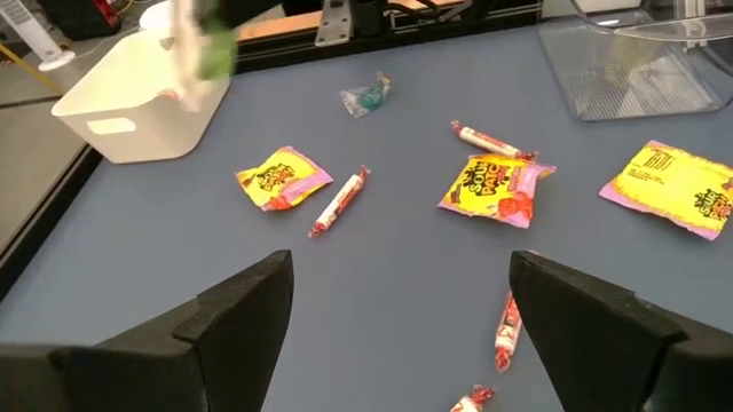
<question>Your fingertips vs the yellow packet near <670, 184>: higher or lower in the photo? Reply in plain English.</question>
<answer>The fingertips are lower in the photo.</answer>
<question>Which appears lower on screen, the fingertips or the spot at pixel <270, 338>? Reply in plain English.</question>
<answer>In the photo, the spot at pixel <270, 338> appears lower than the fingertips.</answer>
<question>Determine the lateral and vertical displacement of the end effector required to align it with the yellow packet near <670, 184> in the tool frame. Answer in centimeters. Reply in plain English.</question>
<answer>To center the yellow packet near <670, 184> on the tool axis, the gripper moves 21.8 cm right and 2.2 cm down.</answer>
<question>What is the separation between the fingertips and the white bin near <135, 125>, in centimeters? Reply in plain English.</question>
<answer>Straight-line range from the fingertips to the white bin near <135, 125>: 41.7 cm.</answer>
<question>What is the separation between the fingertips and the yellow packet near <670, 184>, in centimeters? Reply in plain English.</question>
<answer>Straight-line range from the fingertips to the yellow packet near <670, 184>: 28.0 cm.</answer>
